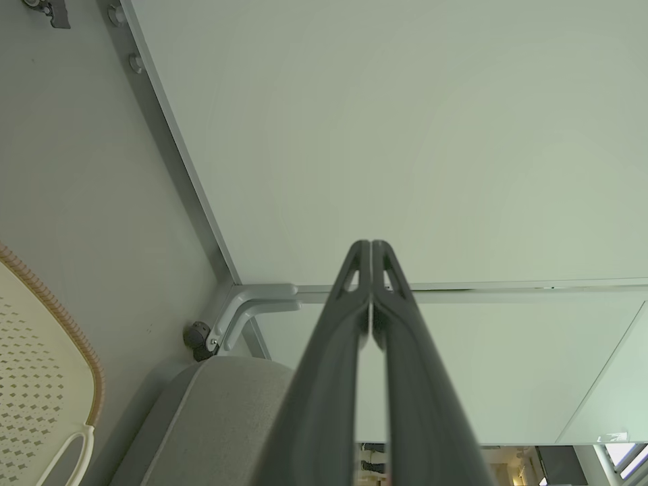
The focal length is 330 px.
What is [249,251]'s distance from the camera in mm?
875

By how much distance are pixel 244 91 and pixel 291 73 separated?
3.95 inches

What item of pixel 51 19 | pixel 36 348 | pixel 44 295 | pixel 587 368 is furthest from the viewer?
pixel 587 368

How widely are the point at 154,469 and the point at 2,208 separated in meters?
0.460

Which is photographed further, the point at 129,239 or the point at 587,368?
the point at 587,368

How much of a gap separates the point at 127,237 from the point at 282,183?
0.317 metres

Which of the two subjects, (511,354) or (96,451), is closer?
(96,451)

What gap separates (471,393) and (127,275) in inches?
42.27

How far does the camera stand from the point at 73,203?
0.562 metres

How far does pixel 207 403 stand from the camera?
654 millimetres

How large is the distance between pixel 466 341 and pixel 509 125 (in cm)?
63.8

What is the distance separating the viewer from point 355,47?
558 mm

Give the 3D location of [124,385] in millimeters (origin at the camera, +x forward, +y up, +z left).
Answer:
(650, -264, 369)

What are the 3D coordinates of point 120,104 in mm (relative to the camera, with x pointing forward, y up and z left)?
(652, 264, 386)

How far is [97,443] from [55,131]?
513mm

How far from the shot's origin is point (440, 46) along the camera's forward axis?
0.533m

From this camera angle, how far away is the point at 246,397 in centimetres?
66.1

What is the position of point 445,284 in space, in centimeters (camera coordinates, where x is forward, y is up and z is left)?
(85.2, -11.1, -32.2)

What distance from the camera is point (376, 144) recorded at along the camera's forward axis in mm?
656

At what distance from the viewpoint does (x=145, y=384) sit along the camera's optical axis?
70.1 centimetres

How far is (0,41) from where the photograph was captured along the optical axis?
1.469 ft

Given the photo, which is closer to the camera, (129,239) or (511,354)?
(129,239)

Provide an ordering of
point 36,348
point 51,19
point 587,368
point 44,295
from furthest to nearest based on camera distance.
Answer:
point 587,368, point 51,19, point 36,348, point 44,295
